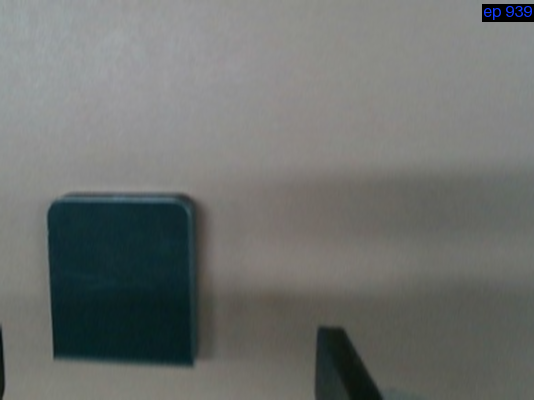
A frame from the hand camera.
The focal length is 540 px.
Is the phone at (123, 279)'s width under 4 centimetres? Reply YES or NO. NO
